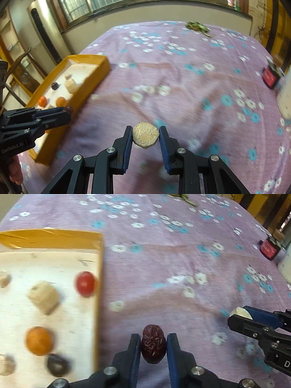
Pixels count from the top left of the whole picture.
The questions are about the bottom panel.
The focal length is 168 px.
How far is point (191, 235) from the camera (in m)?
0.35
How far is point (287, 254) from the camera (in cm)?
34.2
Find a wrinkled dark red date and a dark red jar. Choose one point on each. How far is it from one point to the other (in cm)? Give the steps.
Wrinkled dark red date: pixel (153, 343), depth ≈ 11.3 cm
Dark red jar: pixel (270, 249), depth ≈ 37.7 cm
Gap across the image ≈ 37.1 cm
Depth gap = 37.7 - 11.3 = 26.4 cm
Straight-line distance = √(gap across the image² + depth gap²) = √(37.1² + 26.4²) = 45.5 cm
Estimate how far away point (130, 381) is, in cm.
7.3
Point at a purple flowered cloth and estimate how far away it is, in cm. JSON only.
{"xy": [183, 259], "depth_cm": 28.6}
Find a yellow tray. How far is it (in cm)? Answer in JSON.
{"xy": [46, 233], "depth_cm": 20.6}
